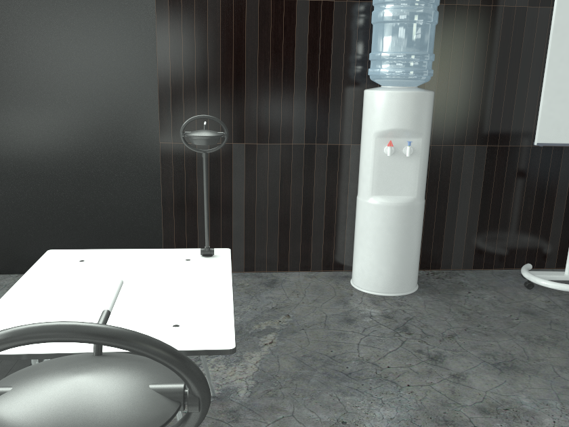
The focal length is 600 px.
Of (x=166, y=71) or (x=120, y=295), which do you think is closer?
(x=120, y=295)

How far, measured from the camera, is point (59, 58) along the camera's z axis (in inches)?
143

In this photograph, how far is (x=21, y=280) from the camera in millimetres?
1956

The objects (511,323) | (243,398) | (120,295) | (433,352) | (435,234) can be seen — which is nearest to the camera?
(120,295)

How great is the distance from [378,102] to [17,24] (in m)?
2.19

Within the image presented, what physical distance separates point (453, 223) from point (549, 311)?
2.89ft

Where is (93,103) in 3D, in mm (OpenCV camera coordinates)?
(-1187, -683, 3714)

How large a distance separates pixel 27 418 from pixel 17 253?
12.9 ft

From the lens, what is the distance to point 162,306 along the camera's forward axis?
177 cm

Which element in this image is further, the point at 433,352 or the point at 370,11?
the point at 370,11

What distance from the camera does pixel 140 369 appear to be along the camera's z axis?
379 mm

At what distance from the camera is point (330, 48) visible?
377 cm

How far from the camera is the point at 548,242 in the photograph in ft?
14.0

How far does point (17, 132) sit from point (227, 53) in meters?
1.39

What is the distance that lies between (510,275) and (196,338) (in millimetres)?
3160

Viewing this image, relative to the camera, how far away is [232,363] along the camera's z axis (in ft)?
9.27

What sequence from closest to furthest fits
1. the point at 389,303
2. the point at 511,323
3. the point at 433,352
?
the point at 433,352
the point at 511,323
the point at 389,303

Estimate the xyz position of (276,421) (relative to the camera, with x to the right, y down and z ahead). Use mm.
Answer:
(-31, 825, 2377)

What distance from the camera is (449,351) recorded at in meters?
3.00

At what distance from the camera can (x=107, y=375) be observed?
0.36 meters

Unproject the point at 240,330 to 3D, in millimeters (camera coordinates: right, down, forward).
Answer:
(-232, 620, 3186)

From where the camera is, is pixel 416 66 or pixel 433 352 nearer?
pixel 433 352

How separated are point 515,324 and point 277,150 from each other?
1.76 metres
